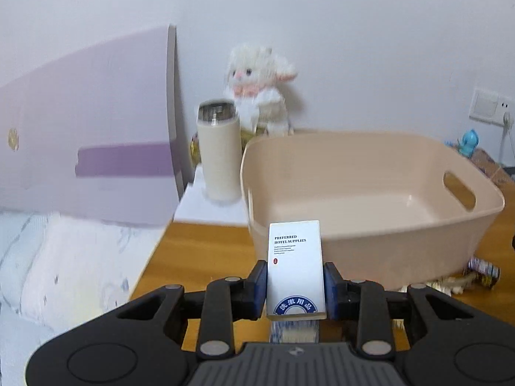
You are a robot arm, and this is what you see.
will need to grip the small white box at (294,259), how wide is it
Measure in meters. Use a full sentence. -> From the image, the width of the small white box at (294,259) is estimated at 0.028 m.
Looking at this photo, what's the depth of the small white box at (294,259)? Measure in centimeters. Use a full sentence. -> Seen from the camera, the small white box at (294,259) lies at a depth of 14.4 cm.
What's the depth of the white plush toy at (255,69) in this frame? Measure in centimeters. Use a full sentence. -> In camera coordinates, the white plush toy at (255,69) has a depth of 51.5 cm.
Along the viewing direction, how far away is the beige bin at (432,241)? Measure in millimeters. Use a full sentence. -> From where the picture was taken, the beige bin at (432,241) is about 237 mm away.
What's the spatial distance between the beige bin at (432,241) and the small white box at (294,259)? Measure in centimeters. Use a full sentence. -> The beige bin at (432,241) and the small white box at (294,259) sit about 16.0 cm from each other.
